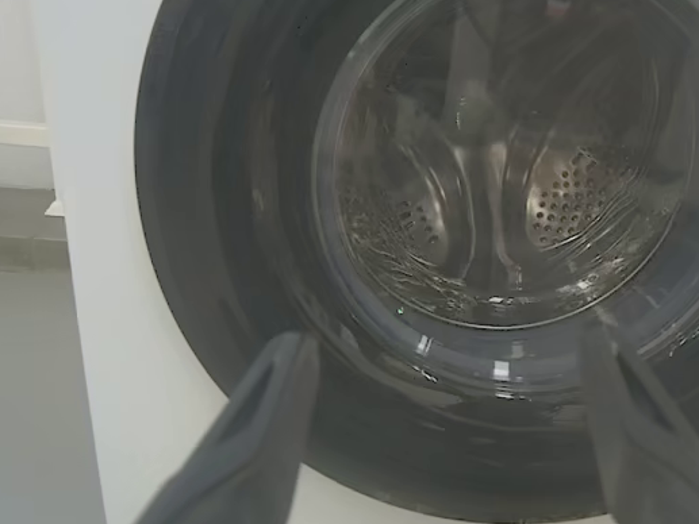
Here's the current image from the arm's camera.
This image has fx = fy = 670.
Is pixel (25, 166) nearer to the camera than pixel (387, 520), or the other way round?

pixel (387, 520)

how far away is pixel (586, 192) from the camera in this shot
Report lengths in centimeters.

44.4 cm

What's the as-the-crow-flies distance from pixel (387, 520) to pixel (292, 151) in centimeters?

29.7 cm

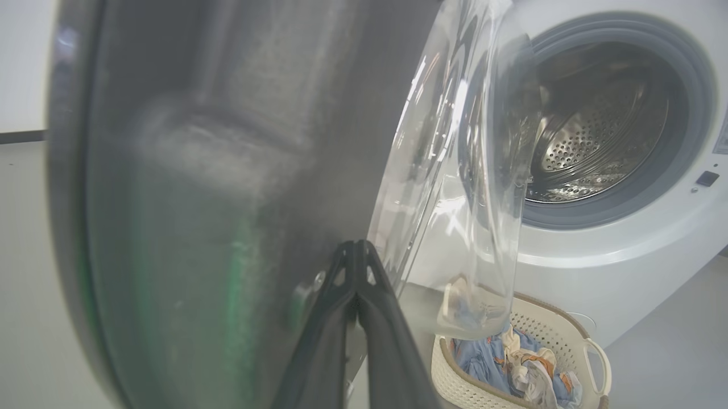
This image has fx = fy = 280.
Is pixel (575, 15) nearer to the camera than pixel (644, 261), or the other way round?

pixel (575, 15)

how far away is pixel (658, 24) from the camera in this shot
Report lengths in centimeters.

30.5 cm

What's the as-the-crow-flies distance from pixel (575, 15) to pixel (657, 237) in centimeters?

36.3 cm

